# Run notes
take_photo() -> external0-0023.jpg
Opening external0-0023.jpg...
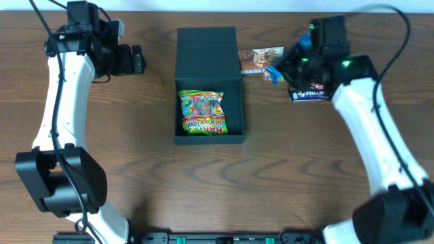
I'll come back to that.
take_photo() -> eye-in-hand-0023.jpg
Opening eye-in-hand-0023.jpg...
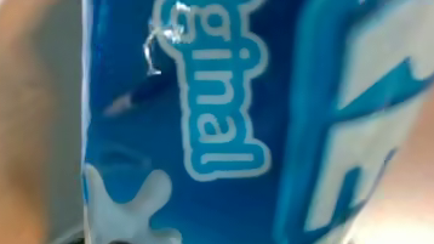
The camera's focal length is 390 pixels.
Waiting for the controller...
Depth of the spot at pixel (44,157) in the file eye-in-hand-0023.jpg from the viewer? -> around 46.4 centimeters
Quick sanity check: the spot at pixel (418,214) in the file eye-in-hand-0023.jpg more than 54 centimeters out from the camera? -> no
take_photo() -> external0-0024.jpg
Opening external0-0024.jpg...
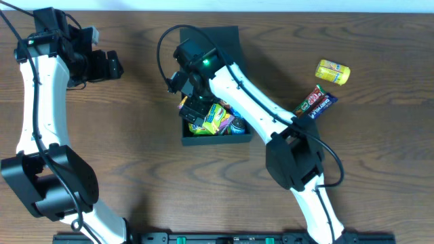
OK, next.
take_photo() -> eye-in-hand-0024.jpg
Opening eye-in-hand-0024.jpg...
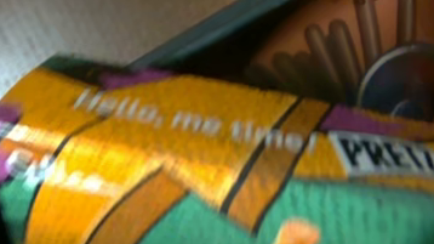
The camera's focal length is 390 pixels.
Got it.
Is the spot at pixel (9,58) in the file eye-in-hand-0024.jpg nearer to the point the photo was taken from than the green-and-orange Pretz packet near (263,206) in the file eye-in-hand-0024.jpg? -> no
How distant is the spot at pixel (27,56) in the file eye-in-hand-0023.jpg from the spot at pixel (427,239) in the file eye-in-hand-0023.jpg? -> around 44.0 centimeters
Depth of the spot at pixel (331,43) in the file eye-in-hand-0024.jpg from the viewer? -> around 10.7 centimeters
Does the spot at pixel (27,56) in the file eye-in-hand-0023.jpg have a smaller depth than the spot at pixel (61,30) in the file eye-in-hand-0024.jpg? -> no
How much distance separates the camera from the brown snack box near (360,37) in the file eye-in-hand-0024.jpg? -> around 10.7 centimeters
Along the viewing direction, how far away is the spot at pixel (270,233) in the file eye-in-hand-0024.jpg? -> around 5.6 centimeters
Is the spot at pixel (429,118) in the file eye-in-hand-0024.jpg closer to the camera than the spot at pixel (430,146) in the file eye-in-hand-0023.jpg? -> yes
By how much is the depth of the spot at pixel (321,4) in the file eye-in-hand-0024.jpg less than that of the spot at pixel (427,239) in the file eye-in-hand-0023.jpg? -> 15.1 centimeters
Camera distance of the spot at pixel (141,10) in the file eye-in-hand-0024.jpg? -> around 15.4 centimeters
